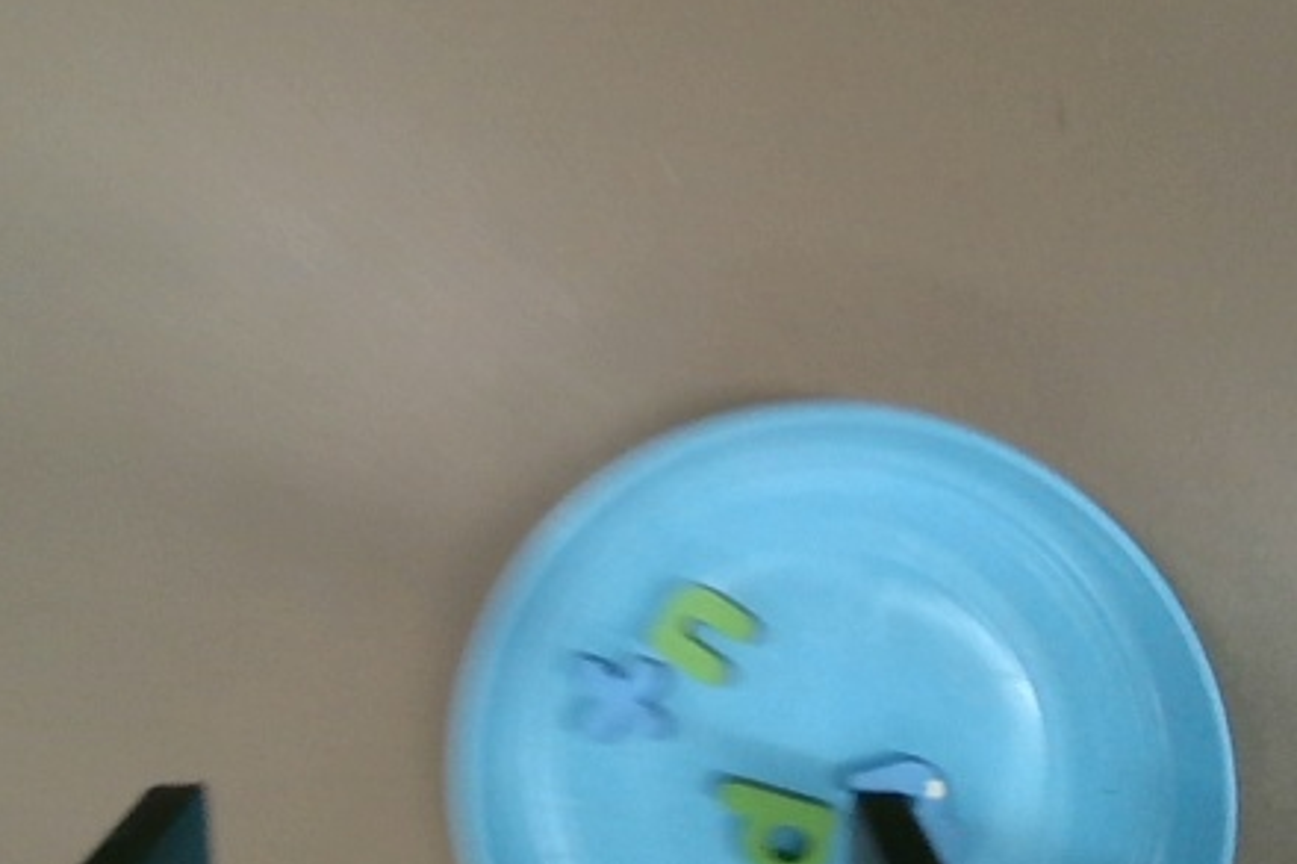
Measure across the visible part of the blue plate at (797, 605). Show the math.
Real size ≈ 19.7 cm
Edges: (459, 849), (1198, 646)
Size in the image = √((1198 − 459)² + (849 − 646)²) = 766 px
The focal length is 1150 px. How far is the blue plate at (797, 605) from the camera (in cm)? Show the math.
Depth = focal length × real size ÷ size in the image = 1150 × 19.7 ÷ 766 = 29.6 cm
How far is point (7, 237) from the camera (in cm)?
36.3
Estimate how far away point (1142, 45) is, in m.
0.314
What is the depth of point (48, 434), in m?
0.359
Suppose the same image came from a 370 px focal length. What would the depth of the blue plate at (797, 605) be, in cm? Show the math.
Depth = focal length × real size ÷ size in the image = 370 × 19.7 ÷ 766 = 9.5 cm
